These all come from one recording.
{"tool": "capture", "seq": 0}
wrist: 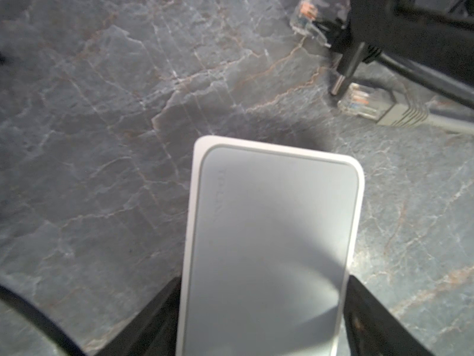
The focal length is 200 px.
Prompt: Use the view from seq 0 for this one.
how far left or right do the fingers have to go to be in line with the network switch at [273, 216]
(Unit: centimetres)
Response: right: 0.6 cm

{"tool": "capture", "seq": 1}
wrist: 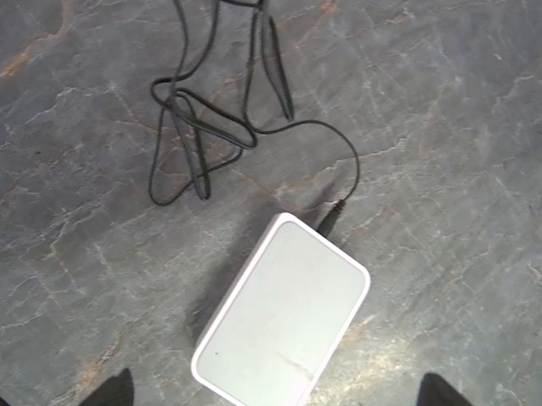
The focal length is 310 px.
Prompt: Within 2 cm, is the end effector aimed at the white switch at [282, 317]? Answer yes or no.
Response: no

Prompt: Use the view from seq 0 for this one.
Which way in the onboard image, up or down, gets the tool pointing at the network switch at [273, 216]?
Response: up

